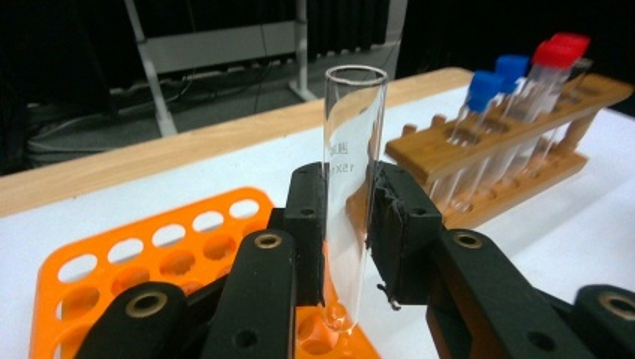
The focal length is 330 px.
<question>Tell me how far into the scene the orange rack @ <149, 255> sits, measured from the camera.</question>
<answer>172 millimeters</answer>
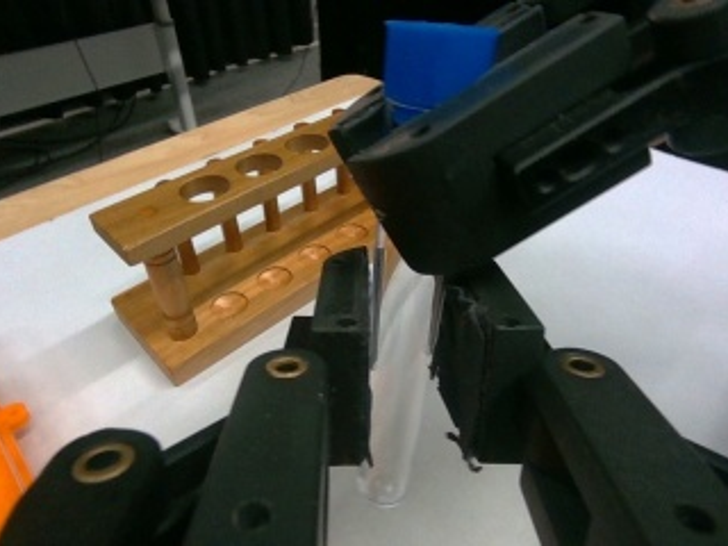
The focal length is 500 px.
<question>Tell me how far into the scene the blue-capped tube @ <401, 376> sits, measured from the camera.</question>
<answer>90 millimeters</answer>
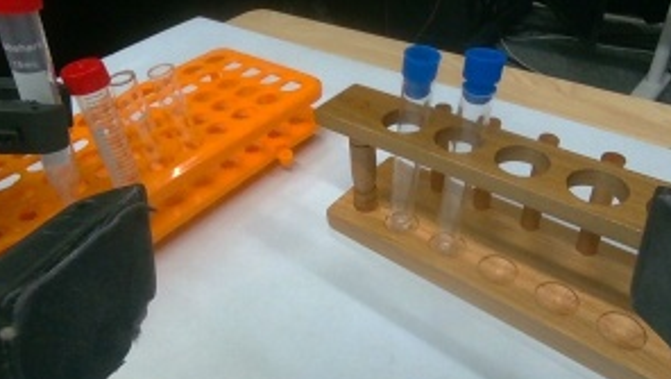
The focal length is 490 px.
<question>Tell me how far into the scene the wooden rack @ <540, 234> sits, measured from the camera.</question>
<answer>268 millimeters</answer>
